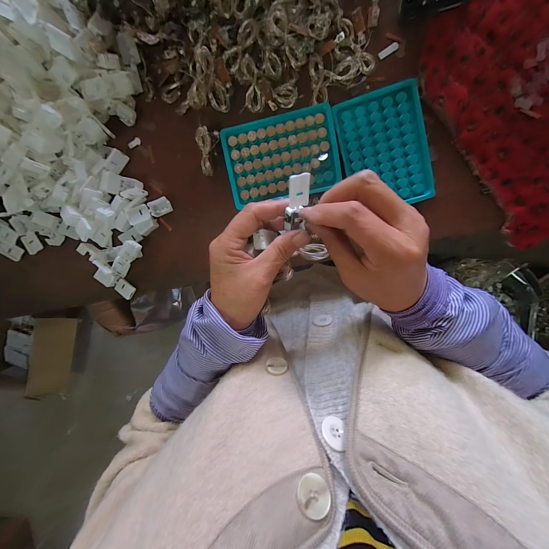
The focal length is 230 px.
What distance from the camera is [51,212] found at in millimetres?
309

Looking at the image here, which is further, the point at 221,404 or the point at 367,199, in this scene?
the point at 221,404

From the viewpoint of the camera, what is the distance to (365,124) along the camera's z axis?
0.910ft

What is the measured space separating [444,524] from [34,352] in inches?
59.06

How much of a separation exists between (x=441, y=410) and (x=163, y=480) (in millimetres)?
219

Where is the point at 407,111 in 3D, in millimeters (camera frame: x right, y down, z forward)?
(154, -190, 269)

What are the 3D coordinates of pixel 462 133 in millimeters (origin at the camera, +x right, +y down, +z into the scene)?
(222, -166, 273)

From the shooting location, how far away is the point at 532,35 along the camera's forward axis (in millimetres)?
256

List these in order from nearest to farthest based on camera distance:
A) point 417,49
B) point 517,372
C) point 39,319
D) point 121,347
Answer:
point 517,372, point 417,49, point 39,319, point 121,347

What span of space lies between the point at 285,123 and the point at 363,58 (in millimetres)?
117

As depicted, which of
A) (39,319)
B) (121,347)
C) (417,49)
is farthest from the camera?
(121,347)

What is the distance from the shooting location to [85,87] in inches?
10.72

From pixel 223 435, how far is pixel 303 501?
7.4 centimetres

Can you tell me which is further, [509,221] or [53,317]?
[53,317]

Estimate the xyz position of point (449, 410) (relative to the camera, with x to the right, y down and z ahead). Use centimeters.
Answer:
(13.6, 10.5, 17.9)

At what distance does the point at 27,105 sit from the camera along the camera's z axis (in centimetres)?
25.1

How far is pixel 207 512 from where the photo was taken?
0.505ft

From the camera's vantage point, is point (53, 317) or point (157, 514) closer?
point (157, 514)

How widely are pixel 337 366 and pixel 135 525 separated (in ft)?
0.635

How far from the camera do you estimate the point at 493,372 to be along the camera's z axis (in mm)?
229

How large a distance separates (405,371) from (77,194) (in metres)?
0.409

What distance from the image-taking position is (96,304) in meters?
0.807

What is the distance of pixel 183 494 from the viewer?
0.163 m
